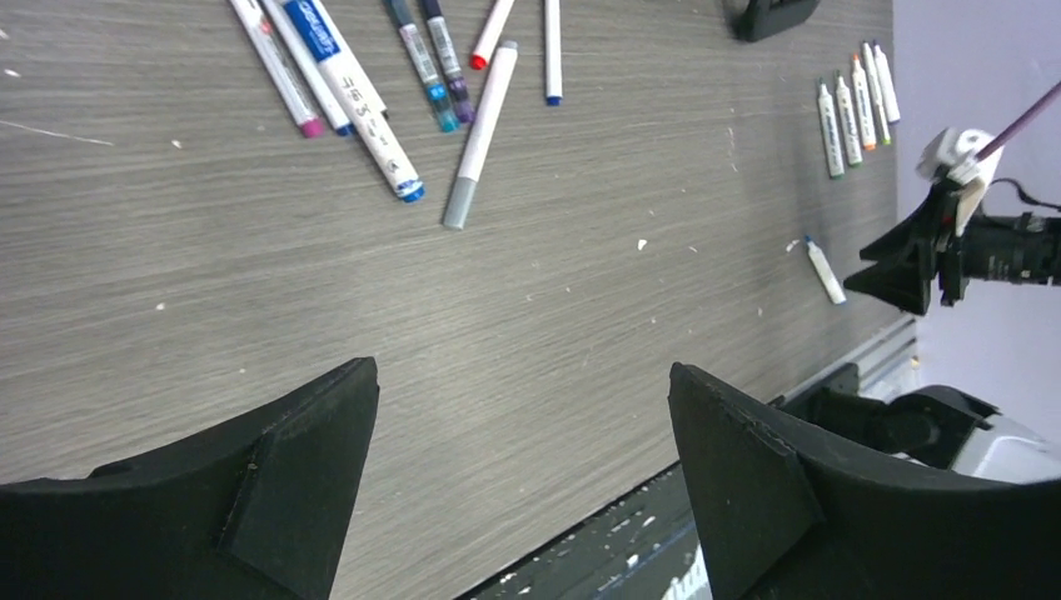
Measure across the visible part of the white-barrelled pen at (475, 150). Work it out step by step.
Real size ≈ 12.1 cm
Edge pixels: (452, 227), (510, 41)
Size in the image = sqrt((510 - 452)^2 + (227 - 41)^2) = 195 px
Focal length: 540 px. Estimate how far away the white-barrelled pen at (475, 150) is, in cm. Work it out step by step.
Distance = focal length * real size / size in the image = 540 * 12.1 / 195 = 33.5 cm
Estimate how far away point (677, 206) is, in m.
0.45
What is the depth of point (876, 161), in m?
0.67
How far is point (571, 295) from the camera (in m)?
0.38
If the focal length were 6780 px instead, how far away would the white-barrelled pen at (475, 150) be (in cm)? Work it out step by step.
Distance = focal length * real size / size in the image = 6780 * 12.1 / 195 = 420.7 cm
